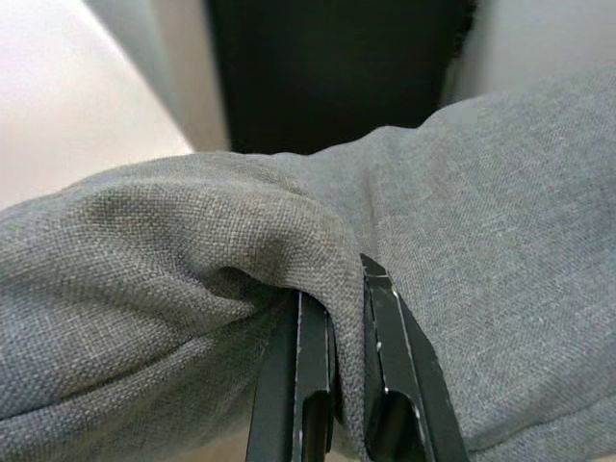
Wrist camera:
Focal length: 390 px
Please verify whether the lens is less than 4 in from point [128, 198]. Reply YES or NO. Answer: YES
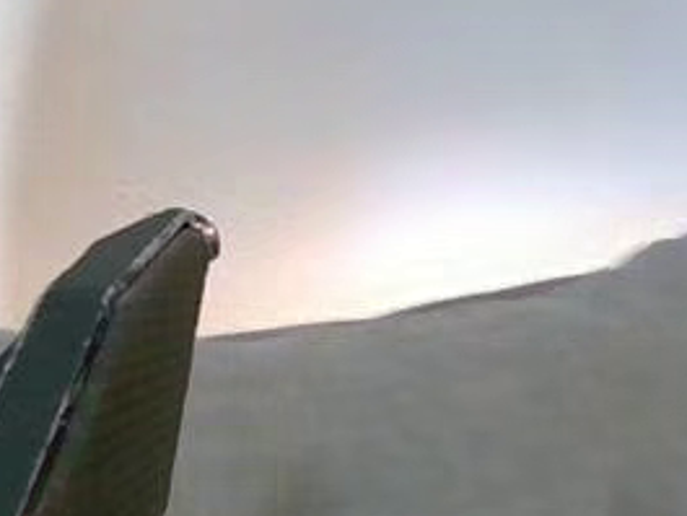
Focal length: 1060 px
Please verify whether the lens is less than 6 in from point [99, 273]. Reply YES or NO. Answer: YES
